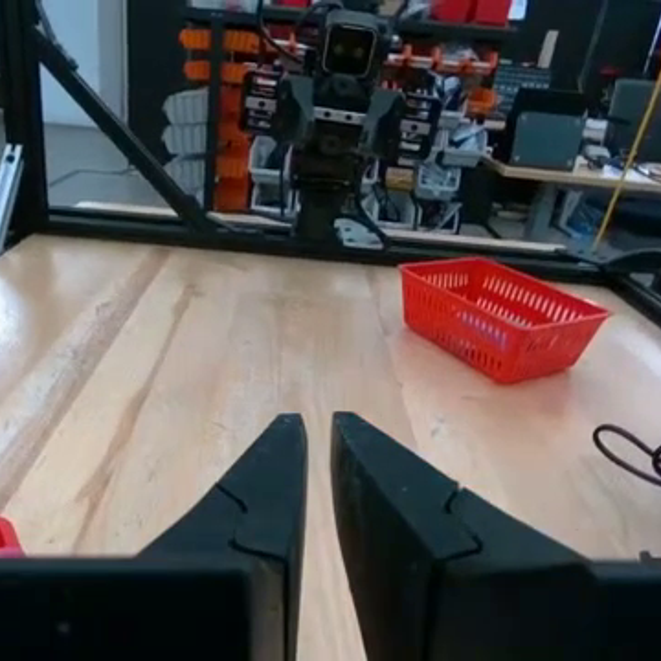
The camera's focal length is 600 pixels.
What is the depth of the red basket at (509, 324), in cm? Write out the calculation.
Real size ≈ 15.8 cm
Opposite edges: (403, 280), (578, 357)
Apparent size = √((578 - 403)² + (357 - 280)²) = 191 px
Depth = focal length · real size / apparent size = 600 · 15.8 / 191 = 49.6 cm
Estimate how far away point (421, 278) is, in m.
0.535
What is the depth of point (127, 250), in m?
0.711
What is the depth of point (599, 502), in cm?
35.1
